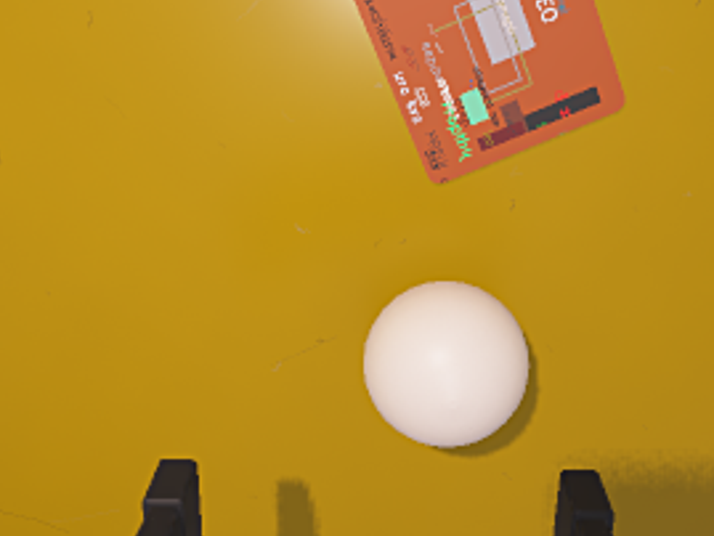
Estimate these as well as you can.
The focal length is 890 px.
- Give me the range from the camera to the ball near (447, 364).
A: 21 cm
B: 5 cm
C: 10 cm
- A
- Looking at this photo, what's the depth of point (667, 457)?
A: 14 cm
B: 27 cm
- B
- For this image, determine the depth of point (67, 67).
A: 12 cm
B: 23 cm
- B
- How much distance separates the camera from point (149, 67)?
A: 13 cm
B: 23 cm
- B
